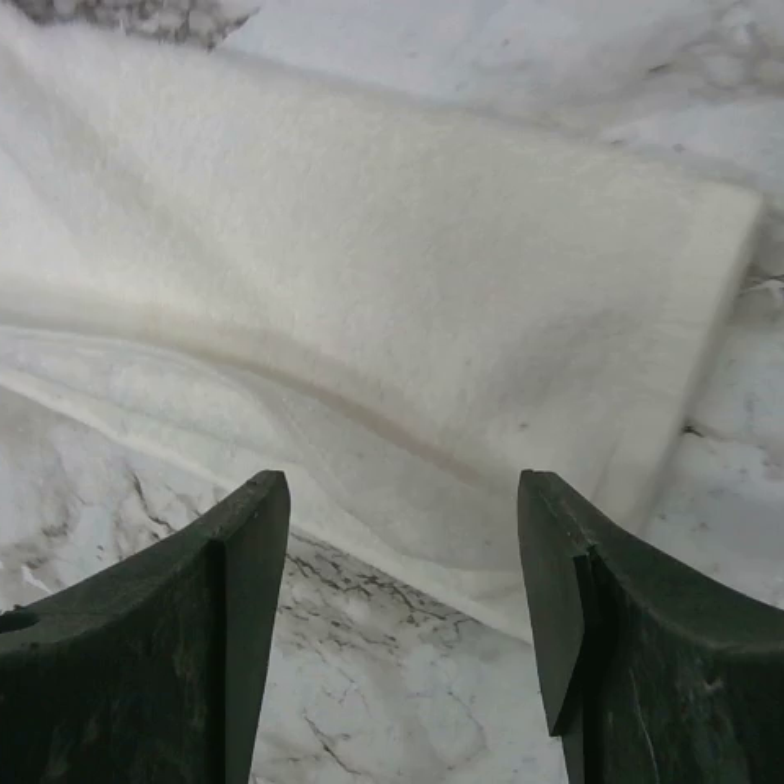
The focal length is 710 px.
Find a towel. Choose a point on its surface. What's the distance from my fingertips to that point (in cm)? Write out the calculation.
Where the fingertips would meet: at (405, 484), depth ≈ 14.9 cm
Towel: at (329, 281), depth ≈ 23.6 cm
Forward = object depth - fingertip depth = 23.6 - 14.9 = 8.7 cm
Right of the fingertips ≈ -3.0 cm
Down from the fingertips ≈ -5.7 cm
Total distance = √(forward² + right² + down²) = √(8.7² + (-3.0)² + (-5.7)²) = 10.8 cm
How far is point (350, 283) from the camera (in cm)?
23.4
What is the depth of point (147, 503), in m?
0.275
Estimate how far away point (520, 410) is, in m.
0.219
